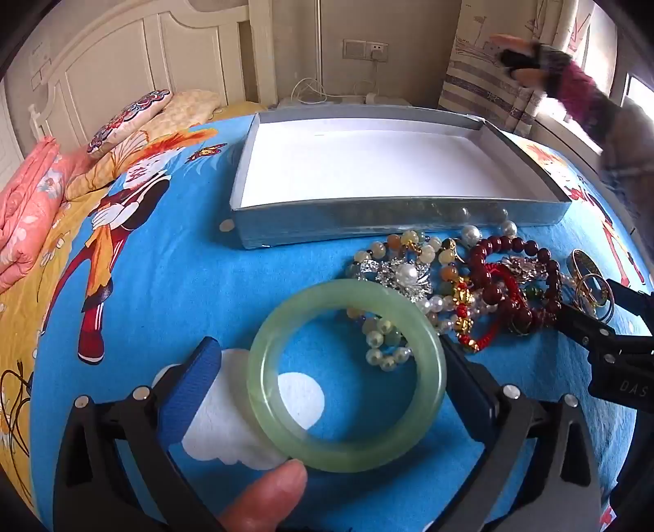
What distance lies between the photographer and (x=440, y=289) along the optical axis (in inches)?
4.95

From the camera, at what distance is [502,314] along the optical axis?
0.351 feet

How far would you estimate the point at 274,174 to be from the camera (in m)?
0.20

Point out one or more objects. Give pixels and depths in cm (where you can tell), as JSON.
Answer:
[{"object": "bright blue cartoon-print sheet", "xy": [196, 262], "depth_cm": 14.6}, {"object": "pale yellow quilted pillow", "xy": [188, 109], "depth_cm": 62.8}, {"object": "bright window", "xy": [640, 96]}, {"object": "floral-embroidered pillow", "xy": [131, 119]}, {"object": "white switch-and-socket plate", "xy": [366, 50]}]

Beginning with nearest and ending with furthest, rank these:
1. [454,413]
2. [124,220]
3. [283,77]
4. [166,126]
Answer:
[454,413] < [124,220] < [166,126] < [283,77]

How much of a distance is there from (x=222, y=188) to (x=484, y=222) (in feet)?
0.68

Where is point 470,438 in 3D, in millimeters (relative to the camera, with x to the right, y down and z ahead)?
(68, 79, 85)

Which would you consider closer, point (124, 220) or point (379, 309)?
point (379, 309)

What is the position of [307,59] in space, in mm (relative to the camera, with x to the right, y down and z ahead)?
(-71, -782, 698)

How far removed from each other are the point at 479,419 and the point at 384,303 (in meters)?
0.06

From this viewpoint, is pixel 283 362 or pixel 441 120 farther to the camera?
pixel 441 120

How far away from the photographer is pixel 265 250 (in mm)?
151

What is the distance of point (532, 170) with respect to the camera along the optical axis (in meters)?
0.19

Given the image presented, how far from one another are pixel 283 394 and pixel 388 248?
0.10 meters

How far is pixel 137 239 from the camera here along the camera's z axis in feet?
0.53

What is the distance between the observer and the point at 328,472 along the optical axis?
81 millimetres

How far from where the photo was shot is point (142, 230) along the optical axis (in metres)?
0.17

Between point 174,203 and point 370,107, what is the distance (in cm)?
22.5
